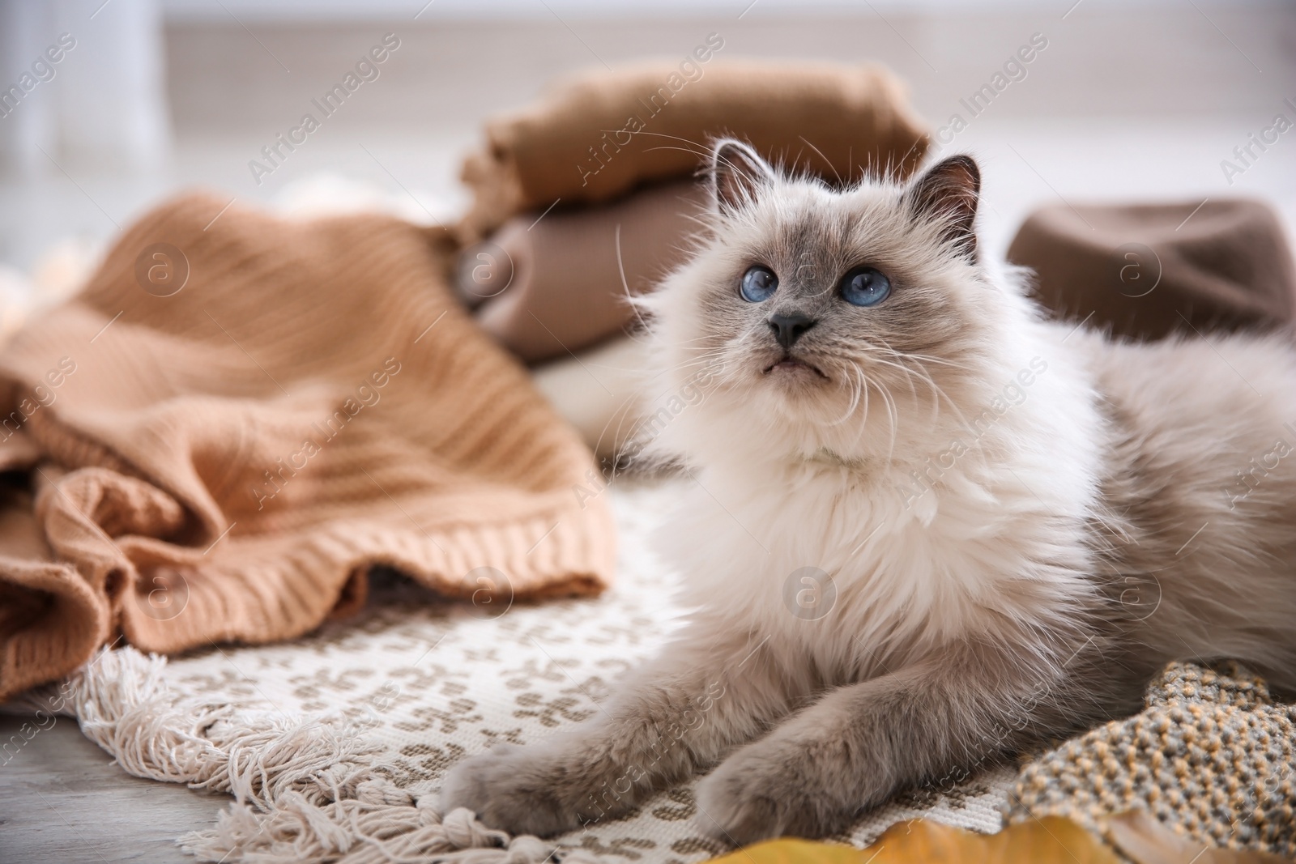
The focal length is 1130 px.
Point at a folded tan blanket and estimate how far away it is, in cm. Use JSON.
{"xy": [678, 131], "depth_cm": 77.6}
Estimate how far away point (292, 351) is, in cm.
79.6
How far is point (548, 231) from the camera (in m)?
0.802
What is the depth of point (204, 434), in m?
0.638
